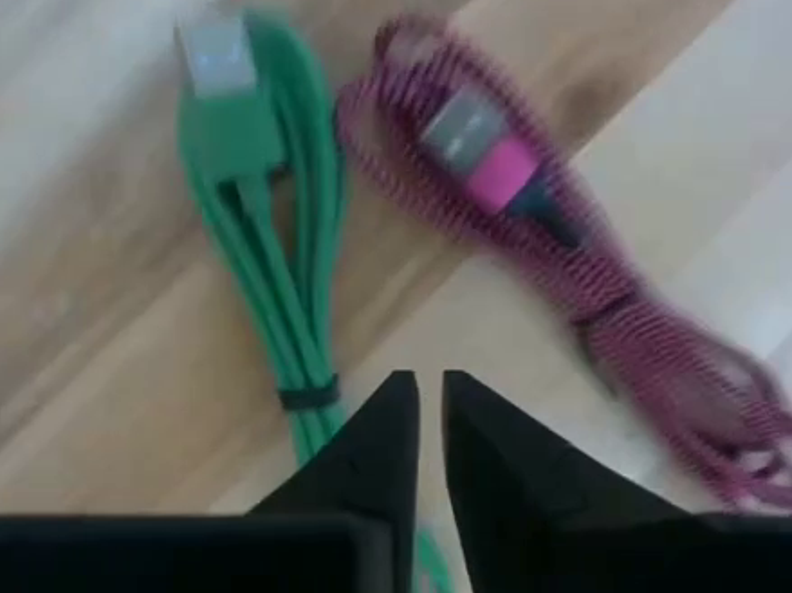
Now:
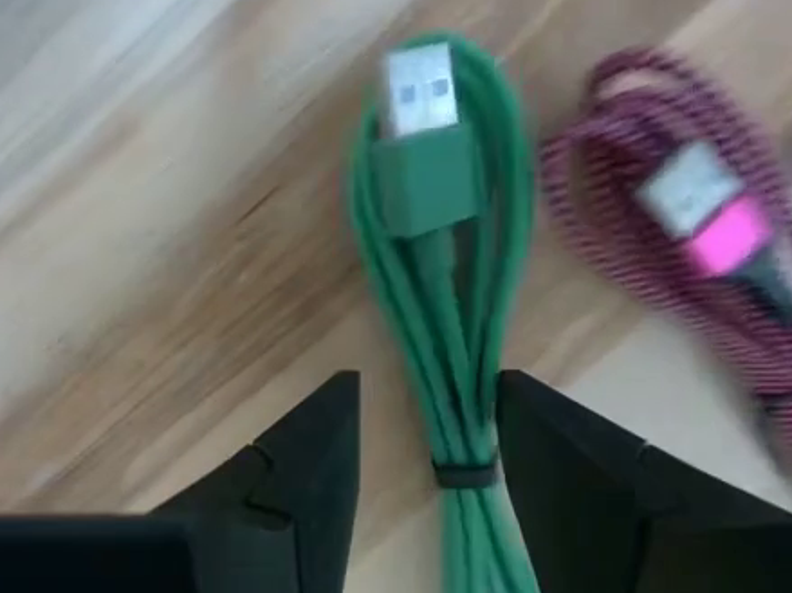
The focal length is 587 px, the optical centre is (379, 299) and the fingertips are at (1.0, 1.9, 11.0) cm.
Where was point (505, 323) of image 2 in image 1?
[326, 260]
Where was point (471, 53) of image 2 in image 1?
[267, 26]
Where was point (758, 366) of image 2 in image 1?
[564, 295]
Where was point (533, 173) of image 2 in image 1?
[336, 127]
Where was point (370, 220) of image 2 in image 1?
[198, 173]
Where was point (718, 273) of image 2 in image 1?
[503, 208]
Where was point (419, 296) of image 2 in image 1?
[249, 239]
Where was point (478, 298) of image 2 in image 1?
[302, 237]
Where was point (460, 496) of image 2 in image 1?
[302, 417]
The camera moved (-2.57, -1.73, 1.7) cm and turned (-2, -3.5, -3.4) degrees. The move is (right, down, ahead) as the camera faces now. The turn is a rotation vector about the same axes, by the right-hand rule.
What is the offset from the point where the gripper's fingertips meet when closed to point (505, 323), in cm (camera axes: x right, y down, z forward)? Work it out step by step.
In image 1: (326, 260)
Lens distortion: small
Corrected for the turn = (326, 260) rotated by (2, 3.5, 3.4) degrees = (365, 238)
Parallax in x = 365 - 505 = -140 px
Pixels from centre = 365 - 379 = -14 px
Depth = (focal length * move right - pixels from centre * move ahead) / parallax = (587 * (-2.57) - (-14) * 1.7) / (-140) = (-1508.59 - (-23.8)) / (-140) = -1484.79 / (-140) = 10.6 cm
Right of the camera = (x - centre x) * depth / focal length = (505 - 379) * 10.6 / 587 = 2.3 cm
Down from the camera = (y - centre y) * depth / focal length = (323 - 299) * 10.6 / 587 = 0.4 cm
From the fingertips = (right, down, depth) - fingertips = (2.3, 0.4, 10.6) - (1.0, 1.9, 11.0) = (1.3, -1.5, -0.4) cm
Between the fingers? maybe
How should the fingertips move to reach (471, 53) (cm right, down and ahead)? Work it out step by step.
In image 1: (267, 26)
Lens distortion: small
Corrected for the turn = (267, 26) rotated by (2, 3.5, 3.4) degrees = (319, -2)
Parallax in x = 319 - 471 = -152 px
Pixels from centre = 319 - 379 = -60 px
Depth = (focal length * move right - pixels from centre * move ahead) / parallax = (587 * (-2.57) - (-60) * 1.7) / (-152) = (-1508.59 - (-102)) / (-152) = -1406.59 / (-152) = 9.3 cm
Right of the camera = (x - centre x) * depth / focal length = (471 - 379) * 9.3 / 587 = 1.5 cm
Down from the camera = (y - centre y) * depth / focal length = (53 - 299) * 9.3 / 587 = -3.9 cm
From the fingertips = (right, down, depth) - fingertips = (1.5, -3.9, 9.3) - (1.0, 1.9, 11.0) = (0.5, -5.8, -1.7) cm
Between the fingers? no
